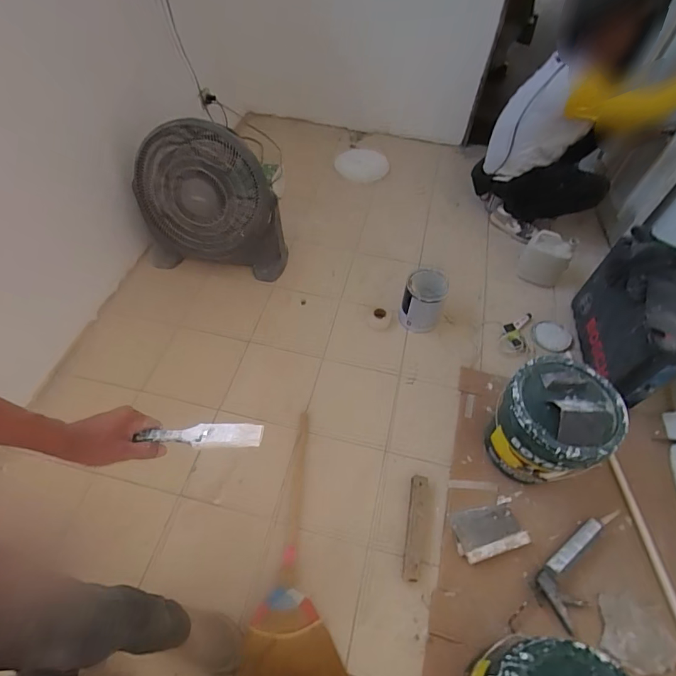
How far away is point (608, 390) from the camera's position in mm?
1201

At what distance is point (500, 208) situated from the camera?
2094mm

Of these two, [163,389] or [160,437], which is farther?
[163,389]

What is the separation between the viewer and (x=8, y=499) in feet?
4.595

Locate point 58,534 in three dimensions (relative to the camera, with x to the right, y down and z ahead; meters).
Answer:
(-0.975, 0.686, 1.426)

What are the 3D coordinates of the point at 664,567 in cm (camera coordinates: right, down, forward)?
(102.2, 71.9, 128.2)

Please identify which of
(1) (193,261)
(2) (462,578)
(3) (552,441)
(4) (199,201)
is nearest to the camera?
(3) (552,441)

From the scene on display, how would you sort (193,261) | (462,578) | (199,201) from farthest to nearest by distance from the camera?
(193,261) → (199,201) → (462,578)

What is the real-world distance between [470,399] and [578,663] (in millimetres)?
861

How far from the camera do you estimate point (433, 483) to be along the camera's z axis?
1.389 meters

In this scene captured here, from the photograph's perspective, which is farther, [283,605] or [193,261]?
[193,261]

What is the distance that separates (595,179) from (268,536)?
5.964 feet

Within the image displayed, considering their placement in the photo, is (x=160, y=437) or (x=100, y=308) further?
(x=100, y=308)

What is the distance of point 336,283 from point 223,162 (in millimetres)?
694

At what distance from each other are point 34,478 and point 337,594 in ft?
3.657

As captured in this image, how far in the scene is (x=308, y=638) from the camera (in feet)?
3.592

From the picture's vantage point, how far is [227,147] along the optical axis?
1.666 meters

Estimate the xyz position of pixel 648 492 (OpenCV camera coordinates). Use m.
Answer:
(1.109, 0.550, 1.461)

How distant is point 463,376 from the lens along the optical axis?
5.315 feet

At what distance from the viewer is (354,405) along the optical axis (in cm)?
155.2

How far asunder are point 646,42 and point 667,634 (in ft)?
6.456

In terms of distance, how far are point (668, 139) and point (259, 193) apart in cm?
168.3

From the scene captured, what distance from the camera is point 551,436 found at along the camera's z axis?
109.7 cm
